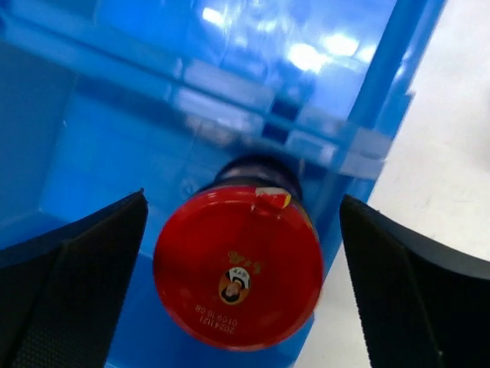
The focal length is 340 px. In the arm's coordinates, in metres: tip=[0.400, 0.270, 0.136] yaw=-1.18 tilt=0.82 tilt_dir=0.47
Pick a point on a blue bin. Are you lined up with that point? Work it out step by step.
Blue bin: at (137, 69)
Going straight down, the gripper lands at: (242, 201)
Offset right in the picture ≈ -0.047 m
Offset up in the picture ≈ 0.057 m
Picture right, in the arm's axes = (cos(yaw), sin(yaw)) = (cos(-1.18), sin(-1.18)) = (0.381, -0.925)
Picture up, in the arm's axes = (-sin(yaw), cos(yaw)) = (0.925, 0.381)
Move = offset right * picture right + offset up * picture up = -0.047 * (0.381, -0.925) + 0.057 * (0.925, 0.381) = (0.035, 0.065) m
Target = tip + move = (0.400, 0.270) + (0.035, 0.065) = (0.435, 0.335) m
Distance to move = sqrt(0.035^2 + 0.065^2) = 0.074 m
Lined up (within 0.02 m)? 0.074 >= 0.02, so no
